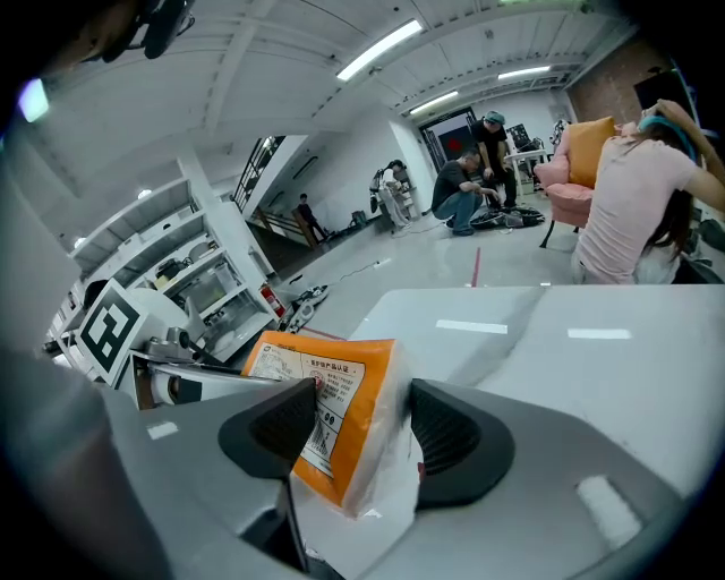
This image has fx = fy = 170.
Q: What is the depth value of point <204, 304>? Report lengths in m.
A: 1.225 m
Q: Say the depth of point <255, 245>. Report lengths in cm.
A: 349.2 cm
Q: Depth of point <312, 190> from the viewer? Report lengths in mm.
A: 4711 mm
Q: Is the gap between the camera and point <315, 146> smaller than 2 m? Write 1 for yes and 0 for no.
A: 0
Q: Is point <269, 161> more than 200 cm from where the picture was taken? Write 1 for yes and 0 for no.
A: 1
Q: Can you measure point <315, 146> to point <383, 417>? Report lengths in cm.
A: 550.8 cm
